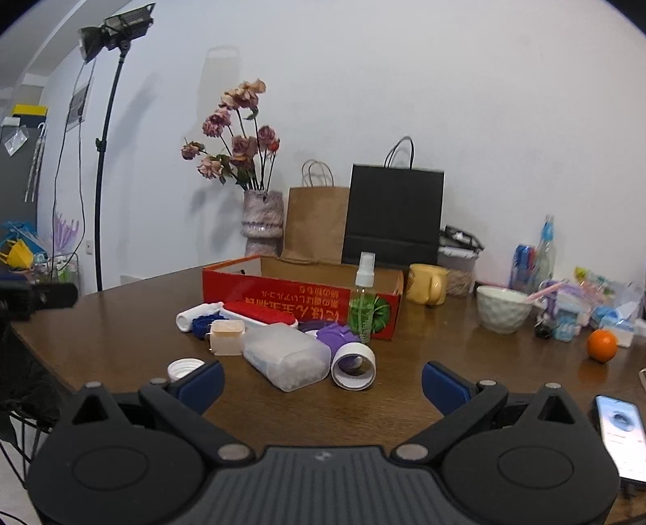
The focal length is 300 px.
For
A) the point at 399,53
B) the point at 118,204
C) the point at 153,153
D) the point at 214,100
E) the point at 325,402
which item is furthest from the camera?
the point at 118,204

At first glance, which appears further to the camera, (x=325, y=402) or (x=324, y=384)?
(x=324, y=384)

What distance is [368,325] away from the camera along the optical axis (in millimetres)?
378

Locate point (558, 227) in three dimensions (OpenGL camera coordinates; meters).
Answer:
(0.714, 0.126, -0.719)

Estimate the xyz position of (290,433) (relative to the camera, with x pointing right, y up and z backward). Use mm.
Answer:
(-27, -137, -216)

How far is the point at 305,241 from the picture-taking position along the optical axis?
36.06 inches

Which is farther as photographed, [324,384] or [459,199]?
[459,199]

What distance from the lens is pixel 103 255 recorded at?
139.5cm

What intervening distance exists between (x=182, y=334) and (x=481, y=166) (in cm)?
87.0

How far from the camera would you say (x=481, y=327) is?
1.687 feet

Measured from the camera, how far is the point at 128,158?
124.7cm

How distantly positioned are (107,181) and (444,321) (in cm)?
172.3

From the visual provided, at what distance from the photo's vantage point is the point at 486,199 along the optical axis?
0.79 m

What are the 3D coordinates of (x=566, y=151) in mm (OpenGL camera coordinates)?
(756, 374, -674)

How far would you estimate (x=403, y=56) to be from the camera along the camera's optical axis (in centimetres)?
81.0

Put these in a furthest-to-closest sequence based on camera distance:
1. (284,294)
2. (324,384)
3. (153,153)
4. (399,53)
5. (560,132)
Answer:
1. (153,153)
2. (399,53)
3. (560,132)
4. (284,294)
5. (324,384)

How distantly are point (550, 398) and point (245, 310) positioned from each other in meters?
0.40

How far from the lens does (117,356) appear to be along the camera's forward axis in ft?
0.98

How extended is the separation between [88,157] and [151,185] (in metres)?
0.77

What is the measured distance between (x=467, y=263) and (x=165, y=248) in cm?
117.1

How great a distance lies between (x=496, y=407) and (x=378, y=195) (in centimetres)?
76.5

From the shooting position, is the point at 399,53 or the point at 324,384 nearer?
the point at 324,384

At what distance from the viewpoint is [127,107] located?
4.036 ft
